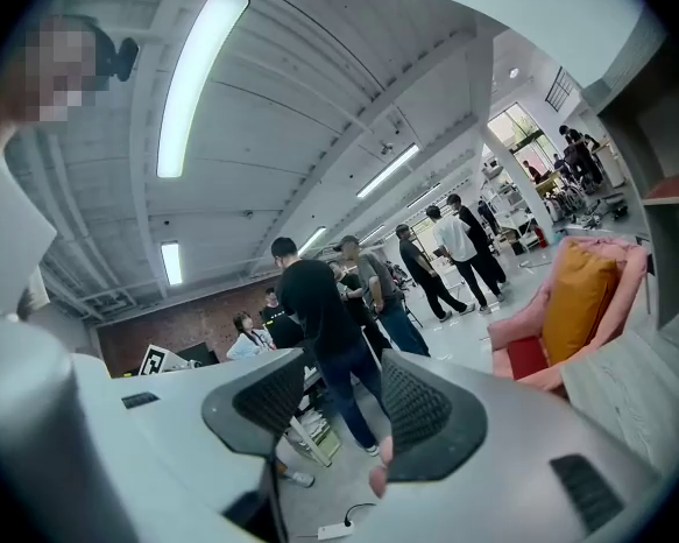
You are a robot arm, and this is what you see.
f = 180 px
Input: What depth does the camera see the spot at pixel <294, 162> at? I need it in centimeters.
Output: 196.1 cm
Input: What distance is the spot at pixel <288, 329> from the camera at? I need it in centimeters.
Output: 140.4 cm
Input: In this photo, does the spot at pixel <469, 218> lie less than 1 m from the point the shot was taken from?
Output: Nope
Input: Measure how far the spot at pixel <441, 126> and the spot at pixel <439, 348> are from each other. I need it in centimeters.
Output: 362.6 cm
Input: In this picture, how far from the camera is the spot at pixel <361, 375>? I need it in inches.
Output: 43.3 in
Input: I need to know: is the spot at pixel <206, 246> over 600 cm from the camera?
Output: Nope
